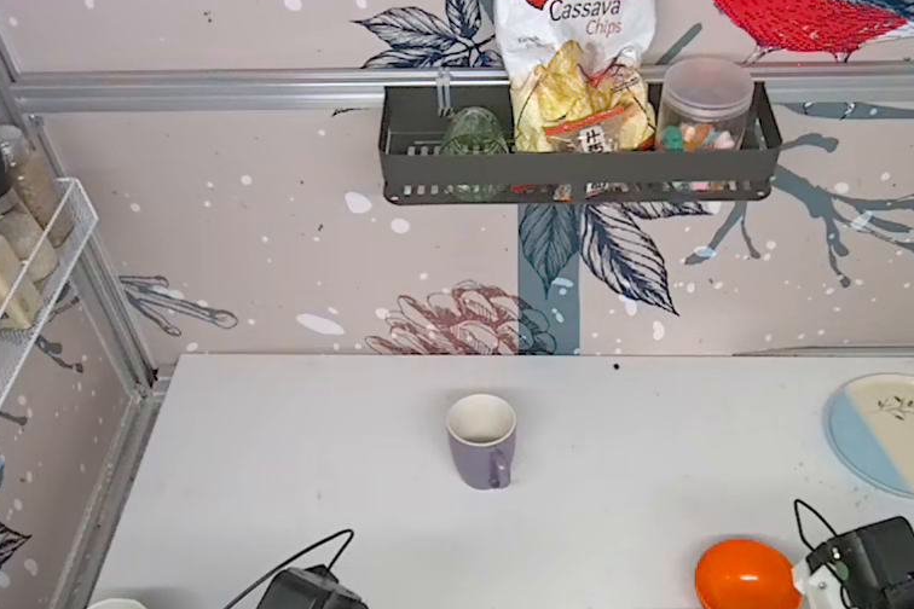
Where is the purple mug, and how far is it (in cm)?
(481, 440), 102.3 cm
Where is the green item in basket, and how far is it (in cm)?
(462, 138), 93.4 cm
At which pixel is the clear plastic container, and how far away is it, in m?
(706, 98), 0.830 m
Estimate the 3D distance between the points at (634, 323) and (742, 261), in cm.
16.8
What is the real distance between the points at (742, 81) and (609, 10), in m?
0.14
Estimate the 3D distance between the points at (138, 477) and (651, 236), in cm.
73.6
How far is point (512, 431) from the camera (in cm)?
102.8
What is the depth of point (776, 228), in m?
1.16
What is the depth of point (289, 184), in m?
1.07
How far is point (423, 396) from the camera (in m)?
1.23
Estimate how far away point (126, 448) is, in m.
1.20
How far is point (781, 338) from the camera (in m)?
1.27
